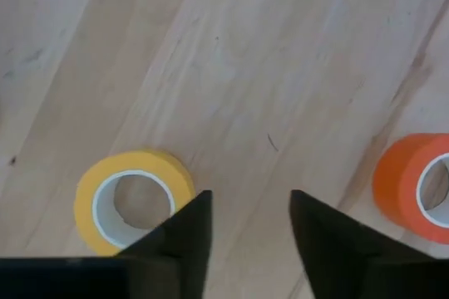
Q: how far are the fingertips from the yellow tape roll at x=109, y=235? Measured from the fingertips, the yellow tape roll at x=109, y=235 is 8.0 cm away.
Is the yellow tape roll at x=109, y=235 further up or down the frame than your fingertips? In the frame, the yellow tape roll at x=109, y=235 appears further down.
